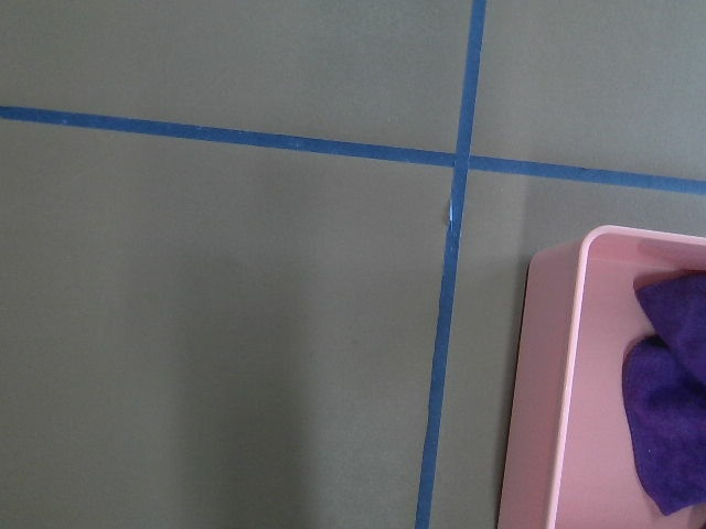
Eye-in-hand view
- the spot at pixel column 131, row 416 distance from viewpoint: 37.2 cm
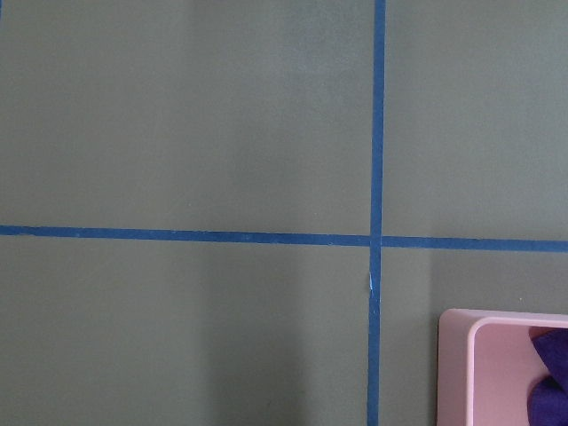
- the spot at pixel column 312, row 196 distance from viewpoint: 38.9 cm
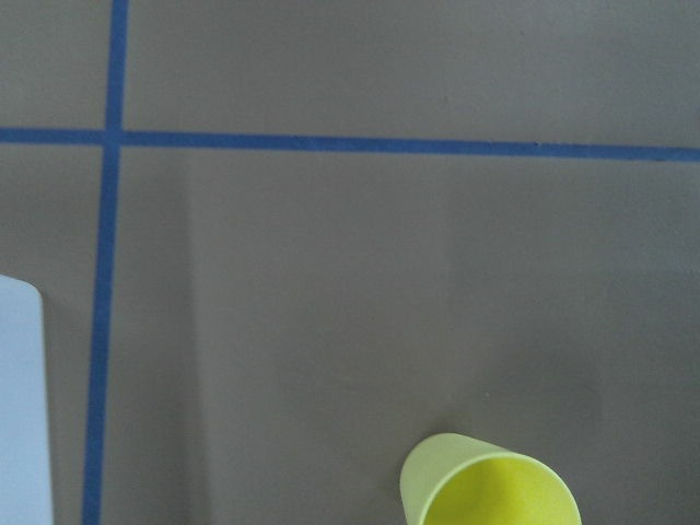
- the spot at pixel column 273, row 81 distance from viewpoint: 31.7 cm
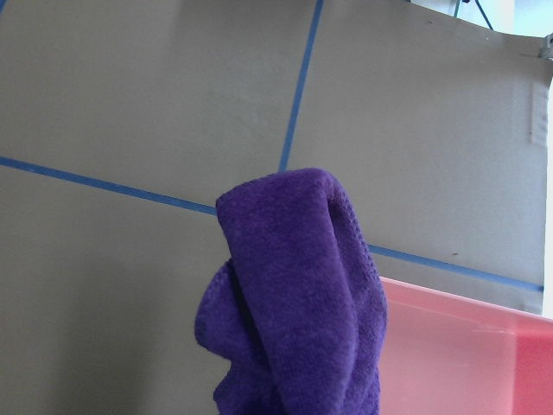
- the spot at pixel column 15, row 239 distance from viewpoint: 45.0 cm
